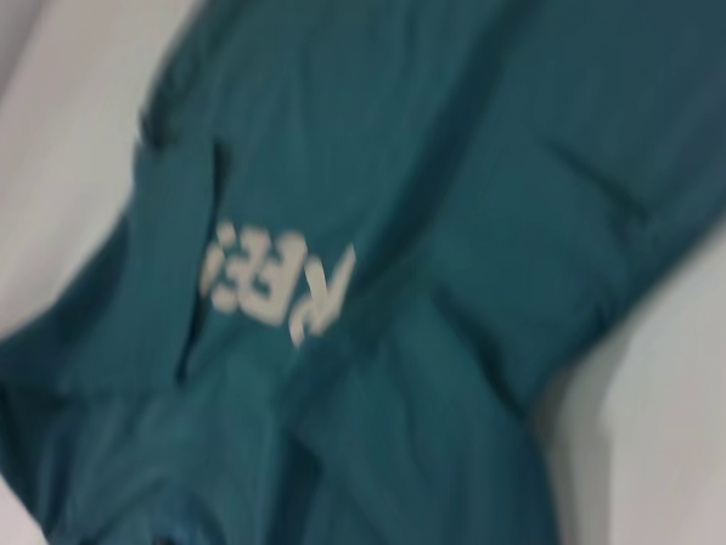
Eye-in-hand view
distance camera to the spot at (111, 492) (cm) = 46.4
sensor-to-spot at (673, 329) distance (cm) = 28.3
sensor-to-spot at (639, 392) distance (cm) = 28.3
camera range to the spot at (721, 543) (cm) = 24.7
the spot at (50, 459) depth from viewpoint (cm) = 49.1
